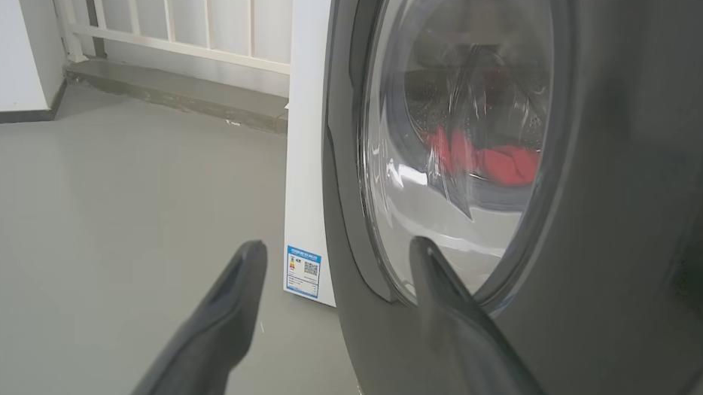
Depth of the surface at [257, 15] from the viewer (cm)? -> It's 115.8 cm away.
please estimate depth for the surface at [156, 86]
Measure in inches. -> It's 48.7 in away.
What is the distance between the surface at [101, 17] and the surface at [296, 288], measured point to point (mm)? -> ~1289 mm
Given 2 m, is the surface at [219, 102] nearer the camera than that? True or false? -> True
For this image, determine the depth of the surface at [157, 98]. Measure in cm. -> Somewhere near 124.9 cm.
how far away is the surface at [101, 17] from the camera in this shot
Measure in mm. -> Estimated at 1291 mm.
